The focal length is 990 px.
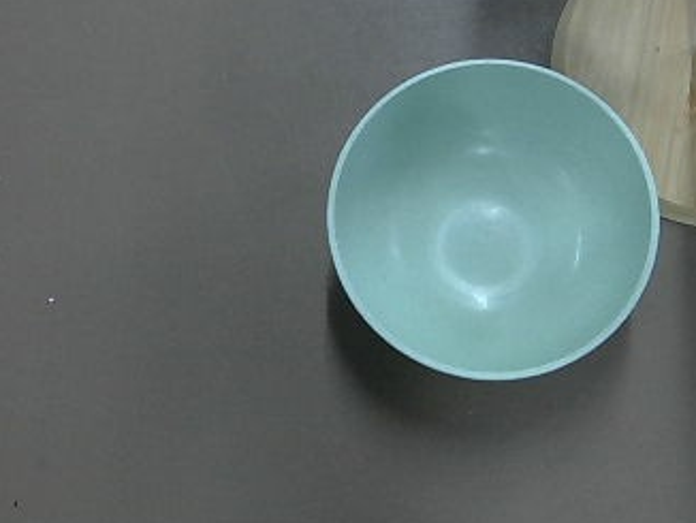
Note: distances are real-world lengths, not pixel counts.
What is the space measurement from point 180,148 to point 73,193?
0.183 feet

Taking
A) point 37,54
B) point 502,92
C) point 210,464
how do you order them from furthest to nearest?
point 37,54 > point 210,464 > point 502,92

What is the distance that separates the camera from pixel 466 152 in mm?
445

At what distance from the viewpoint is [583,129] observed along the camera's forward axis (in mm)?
415

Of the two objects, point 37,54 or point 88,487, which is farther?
point 37,54

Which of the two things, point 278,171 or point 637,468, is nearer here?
point 637,468

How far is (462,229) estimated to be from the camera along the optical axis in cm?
44.9

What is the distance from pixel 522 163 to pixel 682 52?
0.094m

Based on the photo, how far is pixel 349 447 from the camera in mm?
447

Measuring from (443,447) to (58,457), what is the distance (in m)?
0.174

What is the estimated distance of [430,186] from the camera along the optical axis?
44.6cm

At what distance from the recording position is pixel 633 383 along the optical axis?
1.439 feet

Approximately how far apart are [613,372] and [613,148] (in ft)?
0.335

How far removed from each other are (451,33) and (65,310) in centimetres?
22.7

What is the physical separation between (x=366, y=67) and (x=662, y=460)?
0.226m

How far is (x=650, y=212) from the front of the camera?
0.394 metres

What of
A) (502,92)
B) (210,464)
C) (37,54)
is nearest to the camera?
(502,92)

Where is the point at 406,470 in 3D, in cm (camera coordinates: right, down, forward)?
(2.6, 9.2, 44.2)

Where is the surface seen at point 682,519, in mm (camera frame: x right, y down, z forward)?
(143, 110, 427)

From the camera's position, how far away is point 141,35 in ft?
1.610

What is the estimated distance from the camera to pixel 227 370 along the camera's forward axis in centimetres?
45.8

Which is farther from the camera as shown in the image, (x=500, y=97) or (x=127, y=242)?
(x=127, y=242)

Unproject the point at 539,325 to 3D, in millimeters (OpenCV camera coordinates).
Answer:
(82, 27, 425)
